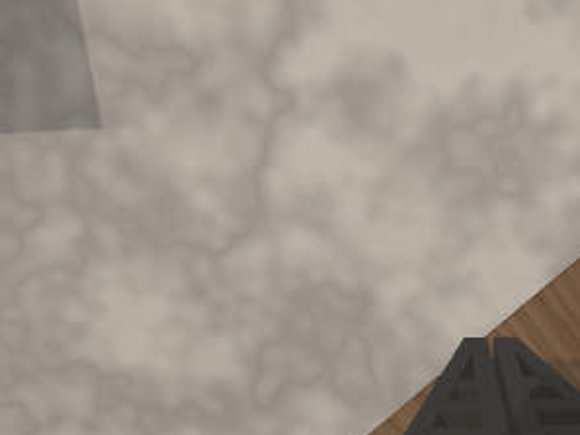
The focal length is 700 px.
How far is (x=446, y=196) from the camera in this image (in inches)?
6.63

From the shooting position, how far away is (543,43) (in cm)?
15.5

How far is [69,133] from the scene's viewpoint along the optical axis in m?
0.181

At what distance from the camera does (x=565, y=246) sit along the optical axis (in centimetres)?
16.6

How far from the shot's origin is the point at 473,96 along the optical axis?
6.34 inches

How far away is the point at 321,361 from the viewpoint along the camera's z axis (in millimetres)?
186

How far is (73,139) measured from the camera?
18.1cm
